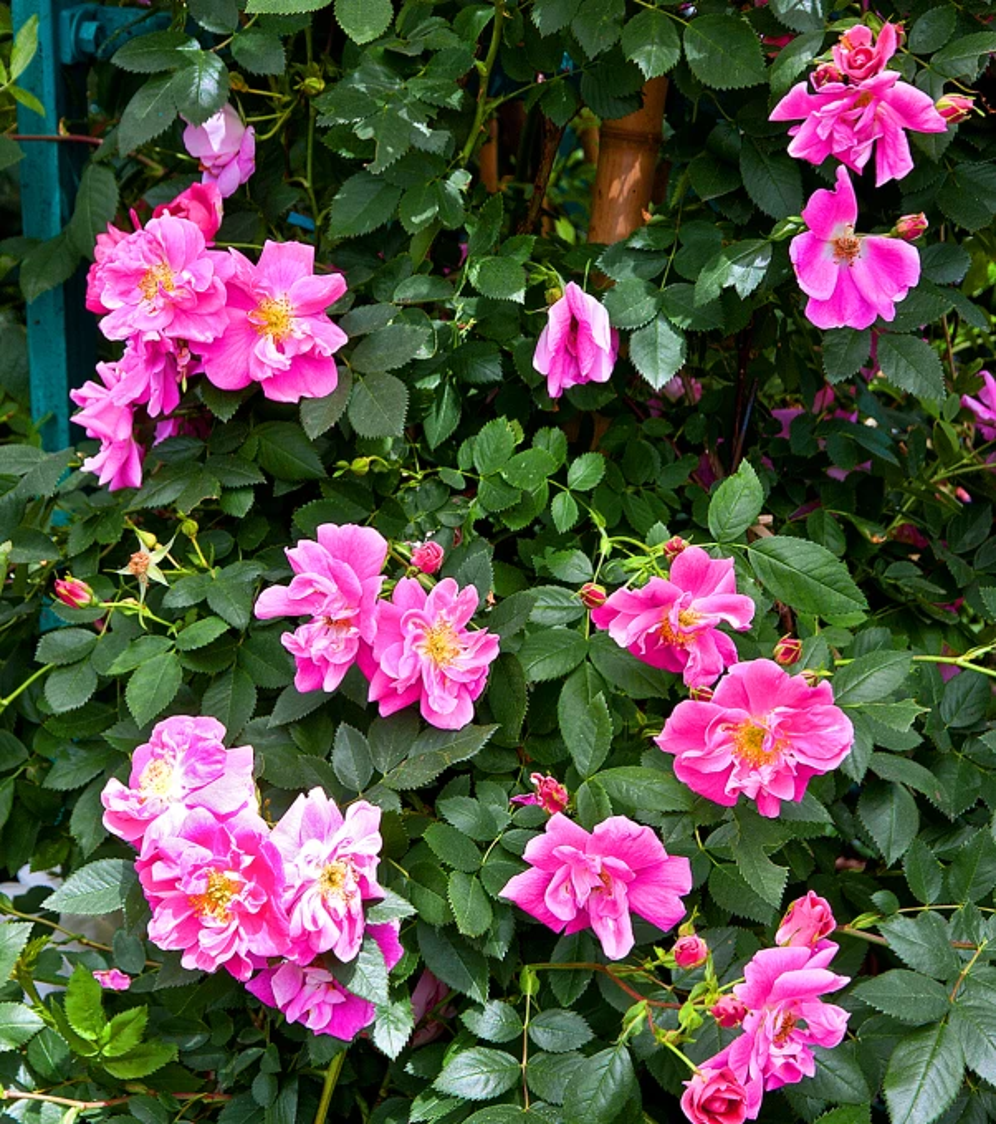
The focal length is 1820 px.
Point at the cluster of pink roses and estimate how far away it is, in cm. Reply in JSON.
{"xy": [201, 312], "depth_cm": 118.9}
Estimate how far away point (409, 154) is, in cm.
125.1
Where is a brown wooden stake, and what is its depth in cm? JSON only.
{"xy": [627, 168], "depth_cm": 135.1}
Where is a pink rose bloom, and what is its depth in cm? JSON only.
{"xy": [756, 737], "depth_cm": 108.8}
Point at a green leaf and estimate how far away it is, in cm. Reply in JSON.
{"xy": [806, 576], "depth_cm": 118.2}
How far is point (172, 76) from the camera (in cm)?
125.1
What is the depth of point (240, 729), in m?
1.179
